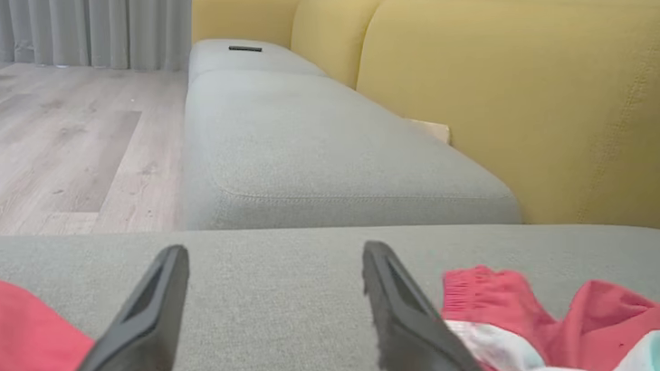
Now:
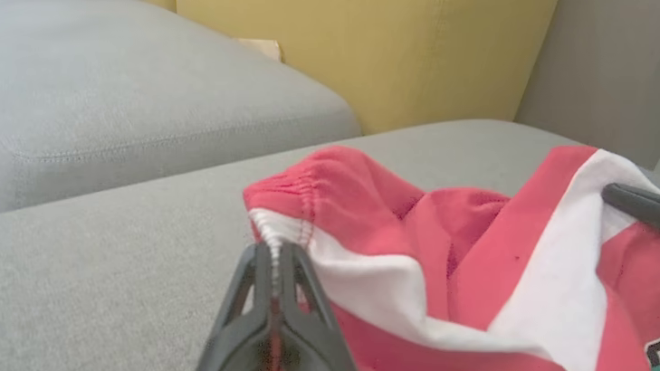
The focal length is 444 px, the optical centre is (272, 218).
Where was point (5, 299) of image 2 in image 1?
[228, 285]
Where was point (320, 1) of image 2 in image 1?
[497, 96]
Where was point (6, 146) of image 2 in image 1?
[217, 182]
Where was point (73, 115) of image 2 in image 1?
[270, 166]
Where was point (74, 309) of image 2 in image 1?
[274, 303]
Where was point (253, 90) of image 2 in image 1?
[421, 167]
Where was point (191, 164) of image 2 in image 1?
[355, 222]
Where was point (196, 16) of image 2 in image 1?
[373, 95]
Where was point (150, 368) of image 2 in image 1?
[325, 354]
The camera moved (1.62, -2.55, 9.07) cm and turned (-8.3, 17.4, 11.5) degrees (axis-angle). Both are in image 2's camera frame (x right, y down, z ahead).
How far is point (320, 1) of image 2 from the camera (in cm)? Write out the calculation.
Same point in image 1: (497, 96)
Lens distortion: small
Corrected for the turn = (497, 96) rotated by (8.3, -17.4, -11.5) degrees = (321, 10)
Shift in y = 10 − 1 = 9 px, too small to triangulate
Estimated depth ≈ 83.3 cm
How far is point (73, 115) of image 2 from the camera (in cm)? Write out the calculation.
Same point in image 1: (270, 166)
Lens distortion: small
Corrected for the turn = (270, 166) rotated by (8.3, -17.4, -11.5) degrees = (111, 110)
Shift in x = 111 − 73 = 38 px
Pixels from centre = 111 − 272 = -161 px
Depth = (focal length × move right − pixels from centre × move ahead) / shift = (444 × 1.62 − (-161) × 9.07) / 38 = (719.28 − (-1460.27)) / 38 = 2179.55 / 38 = 57.4 cm
